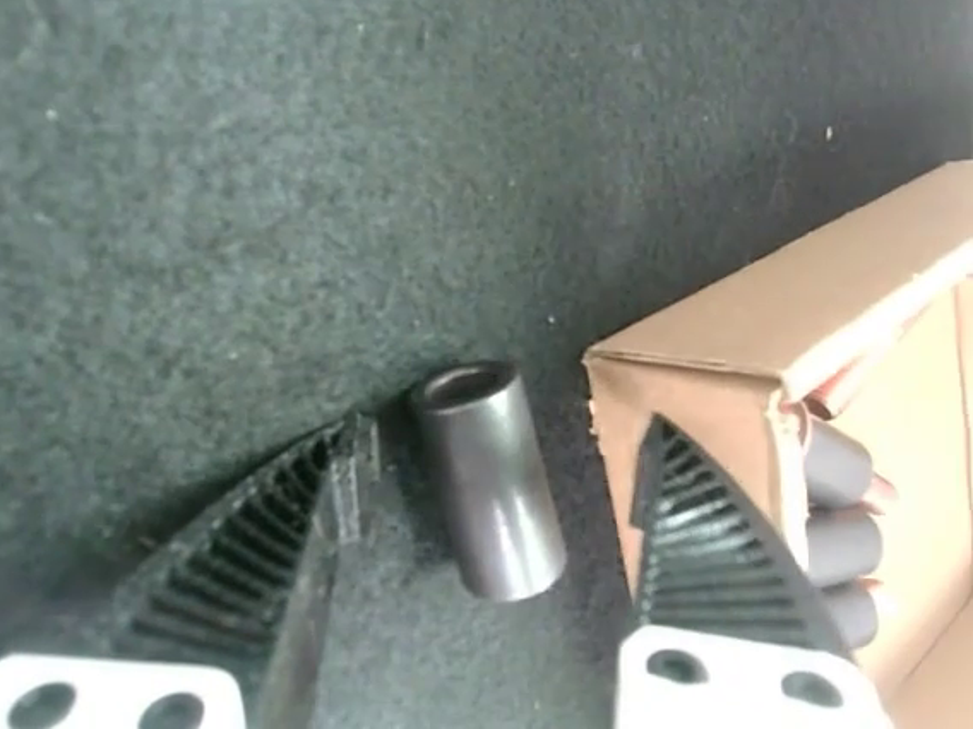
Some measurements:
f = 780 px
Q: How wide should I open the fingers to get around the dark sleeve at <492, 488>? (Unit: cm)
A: 1.9cm.
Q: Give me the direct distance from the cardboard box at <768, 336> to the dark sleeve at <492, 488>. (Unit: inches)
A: 2.5in.
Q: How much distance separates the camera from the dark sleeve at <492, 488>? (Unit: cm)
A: 12.9cm.
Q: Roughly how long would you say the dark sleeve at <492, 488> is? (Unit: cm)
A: 4.0cm.
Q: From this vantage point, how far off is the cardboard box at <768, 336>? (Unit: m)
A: 0.149m.
